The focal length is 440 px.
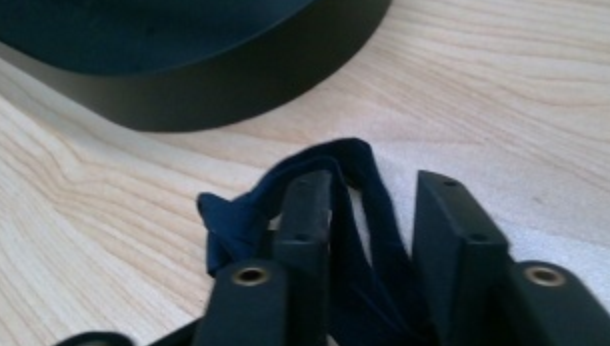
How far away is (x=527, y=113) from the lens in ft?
0.417

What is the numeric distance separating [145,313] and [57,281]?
0.036m

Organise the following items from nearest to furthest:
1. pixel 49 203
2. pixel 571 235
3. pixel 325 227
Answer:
pixel 325 227 < pixel 571 235 < pixel 49 203

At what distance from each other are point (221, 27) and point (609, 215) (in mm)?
154

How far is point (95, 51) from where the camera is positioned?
20.0 centimetres

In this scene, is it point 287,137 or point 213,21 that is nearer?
point 287,137

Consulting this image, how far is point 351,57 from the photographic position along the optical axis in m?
0.157

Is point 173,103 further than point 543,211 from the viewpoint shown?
Yes

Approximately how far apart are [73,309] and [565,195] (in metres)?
0.145

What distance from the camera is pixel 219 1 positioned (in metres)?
0.194

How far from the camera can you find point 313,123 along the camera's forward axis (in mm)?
147

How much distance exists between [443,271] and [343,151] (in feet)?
0.162

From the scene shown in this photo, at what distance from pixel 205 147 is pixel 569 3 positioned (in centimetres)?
13.5

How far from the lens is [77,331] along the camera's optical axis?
0.424 feet

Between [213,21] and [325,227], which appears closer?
[325,227]

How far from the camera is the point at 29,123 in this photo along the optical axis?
18.7 cm

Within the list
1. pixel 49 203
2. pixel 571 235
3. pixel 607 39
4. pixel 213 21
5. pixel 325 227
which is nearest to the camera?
pixel 325 227

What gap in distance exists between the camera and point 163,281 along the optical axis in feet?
0.427

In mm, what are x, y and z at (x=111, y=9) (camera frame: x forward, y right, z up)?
(214, -90, 77)

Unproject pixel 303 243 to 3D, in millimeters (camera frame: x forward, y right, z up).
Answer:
(72, 0, -12)

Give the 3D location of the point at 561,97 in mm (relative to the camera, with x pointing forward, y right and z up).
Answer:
(127, 78, 23)

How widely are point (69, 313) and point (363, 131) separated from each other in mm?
105

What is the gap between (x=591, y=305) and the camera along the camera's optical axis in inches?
2.32
